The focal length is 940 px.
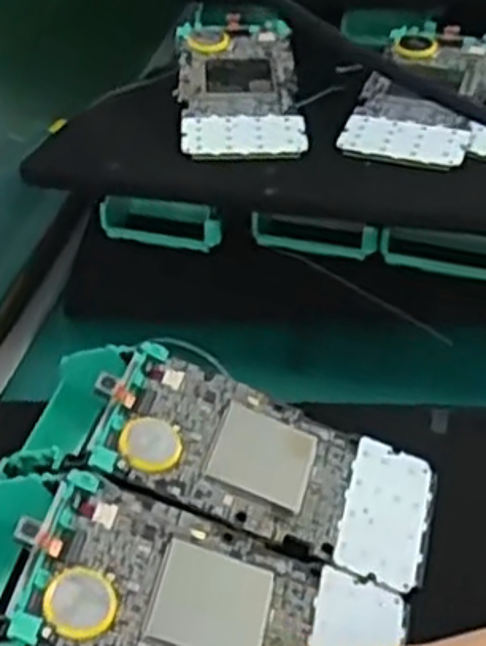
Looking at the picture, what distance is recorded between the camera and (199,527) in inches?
14.19

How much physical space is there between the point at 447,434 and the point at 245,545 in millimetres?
120

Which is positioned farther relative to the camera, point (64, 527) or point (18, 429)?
point (18, 429)

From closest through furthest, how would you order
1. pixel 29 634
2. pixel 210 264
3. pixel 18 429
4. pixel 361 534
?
pixel 29 634
pixel 361 534
pixel 18 429
pixel 210 264

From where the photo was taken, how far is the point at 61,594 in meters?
0.325

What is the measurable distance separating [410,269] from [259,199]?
0.098 meters

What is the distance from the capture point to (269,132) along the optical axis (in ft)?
1.621

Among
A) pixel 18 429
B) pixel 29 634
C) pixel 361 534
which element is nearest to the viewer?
pixel 29 634

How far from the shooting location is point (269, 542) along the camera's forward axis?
365 mm

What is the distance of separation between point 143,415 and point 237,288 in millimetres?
146

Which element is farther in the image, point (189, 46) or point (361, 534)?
point (189, 46)

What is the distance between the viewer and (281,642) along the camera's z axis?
0.341 metres

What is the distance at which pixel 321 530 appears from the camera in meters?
0.373

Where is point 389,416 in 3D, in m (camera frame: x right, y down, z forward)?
(0.067, 0.042, 0.432)

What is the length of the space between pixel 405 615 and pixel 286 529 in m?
0.054

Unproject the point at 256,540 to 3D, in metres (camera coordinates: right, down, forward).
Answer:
(0.005, 0.083, 0.364)

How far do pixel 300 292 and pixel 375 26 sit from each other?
288 millimetres

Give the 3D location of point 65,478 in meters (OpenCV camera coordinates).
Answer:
(-0.067, 0.059, 0.361)

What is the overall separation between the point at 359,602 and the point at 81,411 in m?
0.154

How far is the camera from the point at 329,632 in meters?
0.347

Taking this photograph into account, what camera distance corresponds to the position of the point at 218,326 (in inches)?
20.04

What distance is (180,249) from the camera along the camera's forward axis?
0.523 meters

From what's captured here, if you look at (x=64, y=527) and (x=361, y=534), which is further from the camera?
(x=361, y=534)
